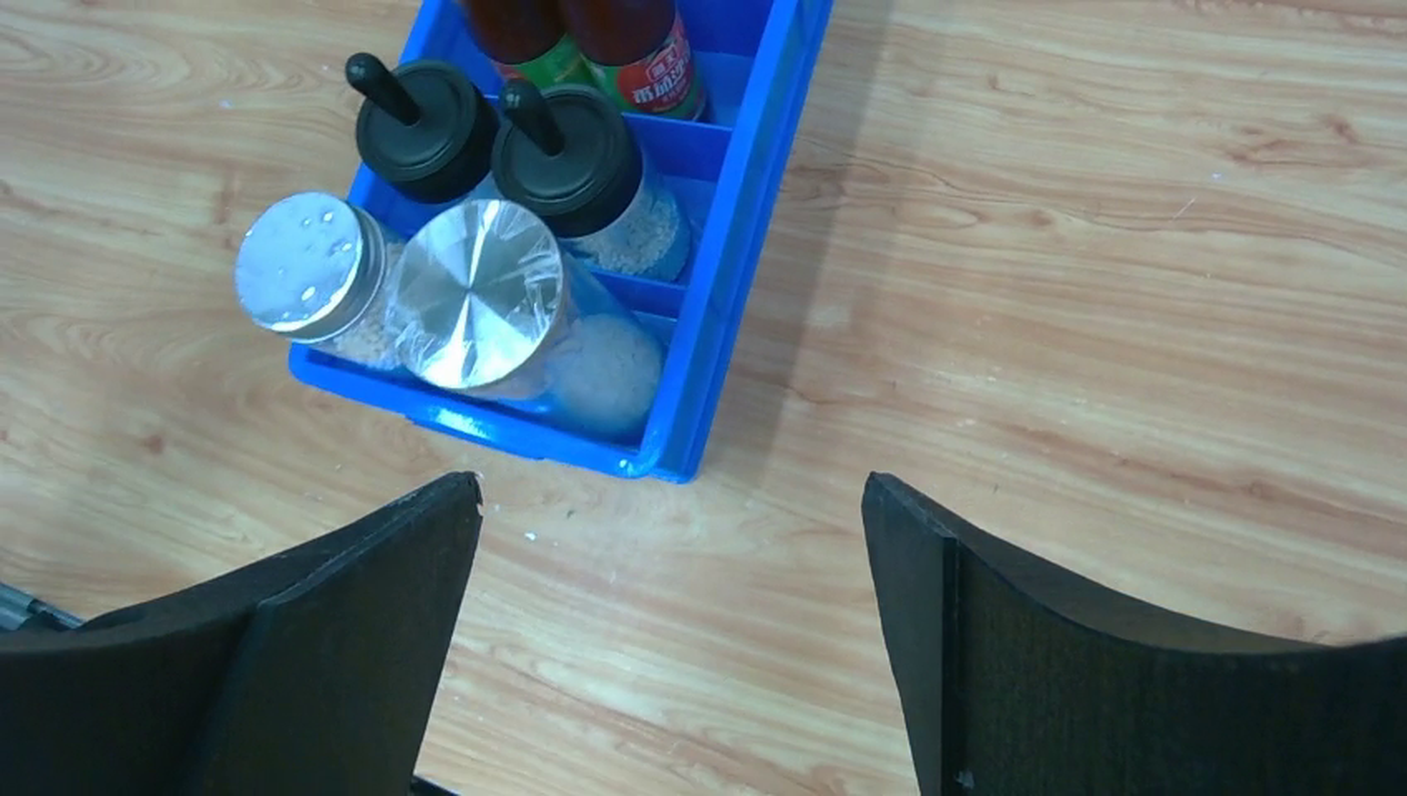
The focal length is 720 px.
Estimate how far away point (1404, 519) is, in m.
0.303
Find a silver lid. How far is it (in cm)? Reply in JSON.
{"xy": [309, 257], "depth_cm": 26.8}
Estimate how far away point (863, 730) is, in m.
0.333
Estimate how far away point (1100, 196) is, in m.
0.359
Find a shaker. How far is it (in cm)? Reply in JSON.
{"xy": [515, 332], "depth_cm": 23.7}
